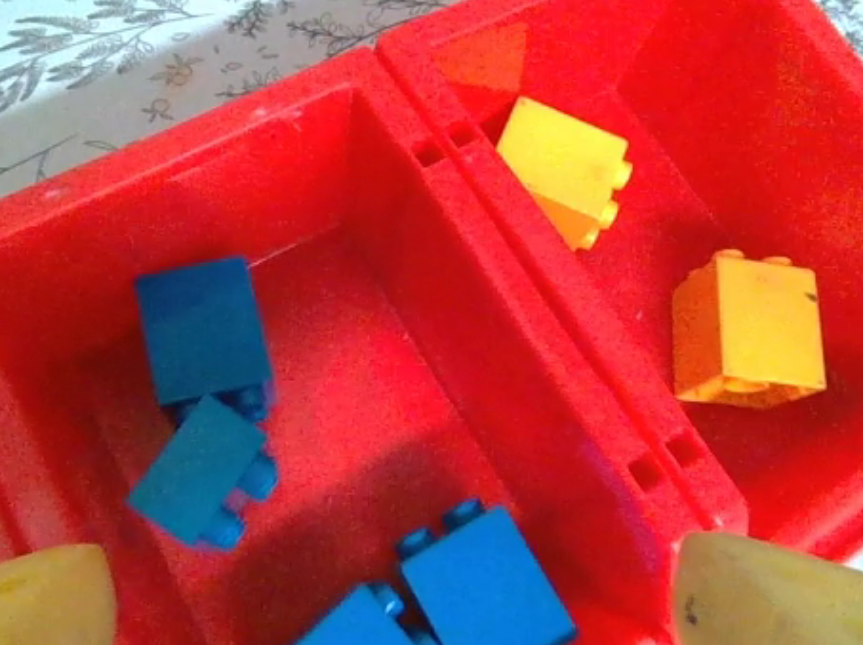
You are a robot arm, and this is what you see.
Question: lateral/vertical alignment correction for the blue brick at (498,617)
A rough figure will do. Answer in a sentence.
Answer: The move is 3 cm to the right and 8 cm down.

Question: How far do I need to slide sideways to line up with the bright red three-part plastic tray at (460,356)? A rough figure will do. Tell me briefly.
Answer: Something like 2 cm to the right.

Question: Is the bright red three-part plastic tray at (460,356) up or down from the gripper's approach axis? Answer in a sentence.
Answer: To aim directly at the bright red three-part plastic tray at (460,356), the end effector must shift, in its own frame, down.

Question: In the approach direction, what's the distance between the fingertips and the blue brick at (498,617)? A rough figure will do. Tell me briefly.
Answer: Around 6 cm forward.

